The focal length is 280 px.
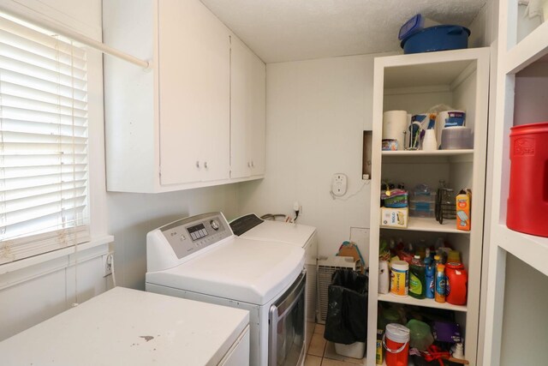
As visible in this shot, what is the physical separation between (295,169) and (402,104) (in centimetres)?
102

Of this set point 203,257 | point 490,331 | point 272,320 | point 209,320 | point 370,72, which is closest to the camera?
point 490,331

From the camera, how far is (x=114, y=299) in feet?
3.76

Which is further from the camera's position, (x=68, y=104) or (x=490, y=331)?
(x=68, y=104)

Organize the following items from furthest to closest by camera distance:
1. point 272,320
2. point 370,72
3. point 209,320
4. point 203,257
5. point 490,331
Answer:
point 370,72 → point 203,257 → point 272,320 → point 209,320 → point 490,331

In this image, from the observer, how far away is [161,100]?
49.6 inches

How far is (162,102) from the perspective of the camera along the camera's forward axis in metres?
1.26

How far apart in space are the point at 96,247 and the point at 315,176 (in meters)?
1.73

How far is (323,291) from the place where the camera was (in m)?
2.32

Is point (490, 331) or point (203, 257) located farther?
point (203, 257)

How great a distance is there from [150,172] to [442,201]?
5.73ft

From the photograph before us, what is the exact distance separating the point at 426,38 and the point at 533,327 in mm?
1532

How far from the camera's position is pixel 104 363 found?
771mm

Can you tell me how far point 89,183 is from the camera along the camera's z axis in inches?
50.1

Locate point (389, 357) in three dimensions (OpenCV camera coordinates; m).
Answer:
(0.72, 1.10, 1.74)

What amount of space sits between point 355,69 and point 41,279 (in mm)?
2421

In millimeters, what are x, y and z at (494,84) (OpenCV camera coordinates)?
(1176, -525, 1483)

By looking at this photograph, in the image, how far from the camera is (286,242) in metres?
1.79

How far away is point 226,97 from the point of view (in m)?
1.86

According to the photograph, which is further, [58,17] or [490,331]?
[58,17]

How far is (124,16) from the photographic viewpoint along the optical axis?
1244 millimetres

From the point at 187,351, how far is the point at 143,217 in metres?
0.95

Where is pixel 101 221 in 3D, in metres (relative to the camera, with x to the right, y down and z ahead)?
(-0.83, 0.18, 1.33)
